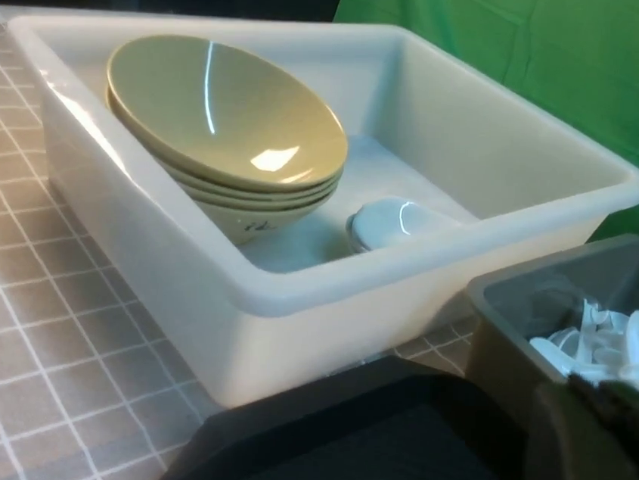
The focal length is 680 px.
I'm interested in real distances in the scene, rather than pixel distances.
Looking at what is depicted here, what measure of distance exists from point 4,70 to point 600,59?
0.686 m

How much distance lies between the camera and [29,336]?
51.1 cm

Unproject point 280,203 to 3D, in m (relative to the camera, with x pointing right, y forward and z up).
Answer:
(-0.032, 0.569, 0.030)

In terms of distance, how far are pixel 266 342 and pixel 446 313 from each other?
0.221 m

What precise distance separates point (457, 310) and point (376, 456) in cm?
18.2

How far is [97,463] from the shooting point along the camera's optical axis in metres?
0.440

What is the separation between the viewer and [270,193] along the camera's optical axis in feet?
1.842

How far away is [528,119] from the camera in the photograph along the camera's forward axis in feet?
2.539

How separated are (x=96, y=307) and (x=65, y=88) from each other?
0.171 metres

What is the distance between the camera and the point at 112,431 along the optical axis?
0.462 meters

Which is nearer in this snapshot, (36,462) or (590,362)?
(36,462)

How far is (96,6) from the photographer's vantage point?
3.562 feet

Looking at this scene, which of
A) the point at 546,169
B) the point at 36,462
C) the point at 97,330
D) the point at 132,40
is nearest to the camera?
the point at 36,462

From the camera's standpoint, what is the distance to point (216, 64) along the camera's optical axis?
2.280 feet

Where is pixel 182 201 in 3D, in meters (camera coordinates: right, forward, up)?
(-0.089, 0.447, 0.025)

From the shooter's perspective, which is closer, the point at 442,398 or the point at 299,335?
the point at 299,335

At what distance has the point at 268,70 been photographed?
0.705 metres

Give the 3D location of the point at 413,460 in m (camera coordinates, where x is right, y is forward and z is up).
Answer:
(0.069, 0.504, -0.163)

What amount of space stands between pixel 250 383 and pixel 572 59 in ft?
1.719

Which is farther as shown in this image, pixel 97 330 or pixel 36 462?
pixel 97 330

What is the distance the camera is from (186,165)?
53.9 centimetres

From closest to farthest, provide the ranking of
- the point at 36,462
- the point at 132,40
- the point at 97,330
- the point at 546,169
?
the point at 36,462
the point at 97,330
the point at 132,40
the point at 546,169

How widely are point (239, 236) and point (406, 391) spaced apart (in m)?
0.198
